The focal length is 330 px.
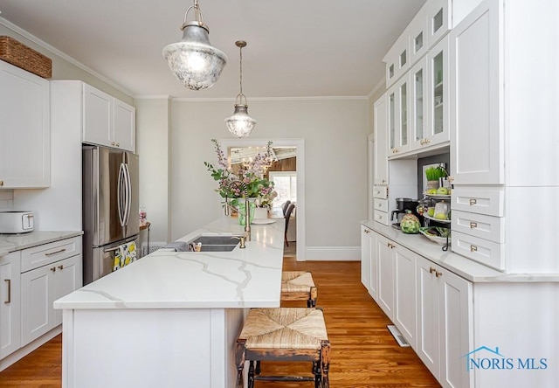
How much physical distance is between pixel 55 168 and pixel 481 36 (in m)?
3.41

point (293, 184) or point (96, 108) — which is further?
point (293, 184)

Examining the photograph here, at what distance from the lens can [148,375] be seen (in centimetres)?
117

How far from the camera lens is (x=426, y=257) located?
1963mm

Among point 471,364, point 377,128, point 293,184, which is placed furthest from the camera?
point 293,184

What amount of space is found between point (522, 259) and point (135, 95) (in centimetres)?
535

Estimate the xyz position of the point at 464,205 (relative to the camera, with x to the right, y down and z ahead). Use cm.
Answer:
(105, 7, 187)

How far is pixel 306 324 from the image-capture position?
1540 mm

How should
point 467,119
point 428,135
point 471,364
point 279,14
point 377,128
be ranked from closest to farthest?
point 471,364, point 467,119, point 428,135, point 279,14, point 377,128

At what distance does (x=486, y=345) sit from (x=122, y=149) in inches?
153

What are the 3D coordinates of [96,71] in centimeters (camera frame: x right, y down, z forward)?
(-235, -158, 422)

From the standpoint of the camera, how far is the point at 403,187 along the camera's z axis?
3.24 m

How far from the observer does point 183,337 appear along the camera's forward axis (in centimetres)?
117

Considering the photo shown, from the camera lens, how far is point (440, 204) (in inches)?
92.0

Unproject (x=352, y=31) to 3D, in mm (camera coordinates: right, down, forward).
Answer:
(694, -1551, 3131)

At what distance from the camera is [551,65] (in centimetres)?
150

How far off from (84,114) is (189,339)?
9.04 feet

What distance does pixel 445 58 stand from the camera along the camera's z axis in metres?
2.07

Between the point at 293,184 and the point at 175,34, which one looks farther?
the point at 293,184

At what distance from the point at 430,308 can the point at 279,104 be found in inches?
163

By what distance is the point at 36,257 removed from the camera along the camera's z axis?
8.17 ft

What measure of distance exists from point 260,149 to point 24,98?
271 inches

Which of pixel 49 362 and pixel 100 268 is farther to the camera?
pixel 100 268
